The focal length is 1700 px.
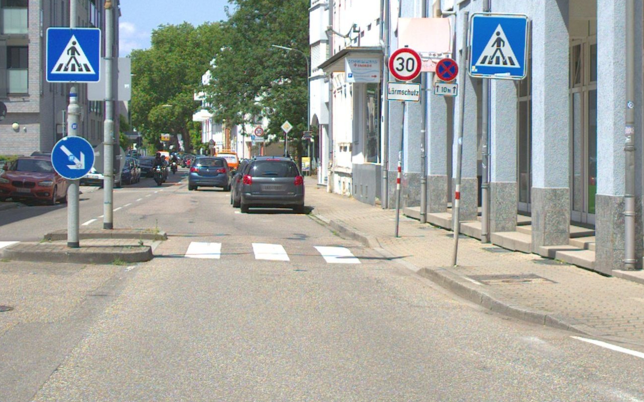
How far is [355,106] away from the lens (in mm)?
60312

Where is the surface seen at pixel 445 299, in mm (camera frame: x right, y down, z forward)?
(1349, 1074, 18632)

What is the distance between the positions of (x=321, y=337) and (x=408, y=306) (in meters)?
3.21

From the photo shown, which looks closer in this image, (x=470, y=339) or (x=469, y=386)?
(x=469, y=386)

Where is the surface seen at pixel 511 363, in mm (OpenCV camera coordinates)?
(1438, 1227, 12913)

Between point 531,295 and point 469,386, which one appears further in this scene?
point 531,295

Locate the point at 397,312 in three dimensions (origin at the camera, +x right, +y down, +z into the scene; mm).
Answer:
(752, 1101, 16928)

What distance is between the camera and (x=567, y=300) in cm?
1710

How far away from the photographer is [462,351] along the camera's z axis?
13.6m

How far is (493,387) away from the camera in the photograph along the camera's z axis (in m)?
11.5

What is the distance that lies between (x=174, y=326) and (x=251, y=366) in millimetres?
2932

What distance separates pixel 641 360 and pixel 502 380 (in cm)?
187

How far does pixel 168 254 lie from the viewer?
25.3 meters

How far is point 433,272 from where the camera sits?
23.6 meters

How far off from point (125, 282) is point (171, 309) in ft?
11.8

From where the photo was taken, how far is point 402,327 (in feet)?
51.2

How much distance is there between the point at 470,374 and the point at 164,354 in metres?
2.51

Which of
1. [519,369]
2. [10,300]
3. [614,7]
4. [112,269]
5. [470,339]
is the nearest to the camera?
[519,369]

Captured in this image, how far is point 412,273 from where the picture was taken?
23.2 meters

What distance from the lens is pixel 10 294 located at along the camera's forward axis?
1830 centimetres

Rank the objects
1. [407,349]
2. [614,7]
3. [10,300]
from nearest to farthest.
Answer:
[407,349]
[10,300]
[614,7]

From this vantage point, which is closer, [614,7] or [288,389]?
[288,389]

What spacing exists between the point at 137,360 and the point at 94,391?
167 cm
